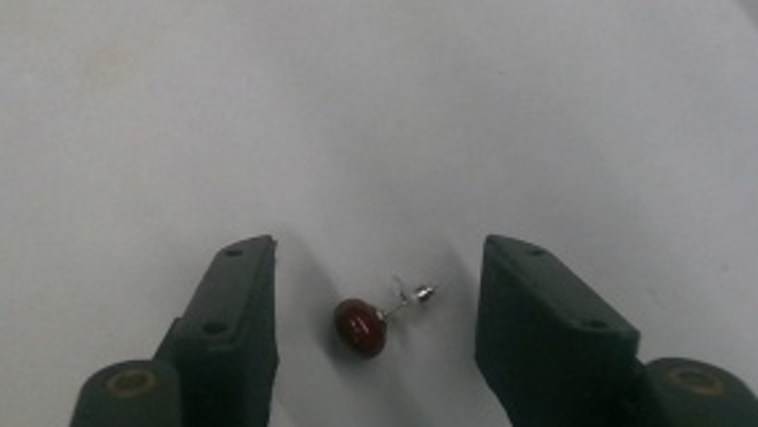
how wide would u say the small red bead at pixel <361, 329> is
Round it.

1cm

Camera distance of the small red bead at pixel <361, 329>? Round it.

11cm

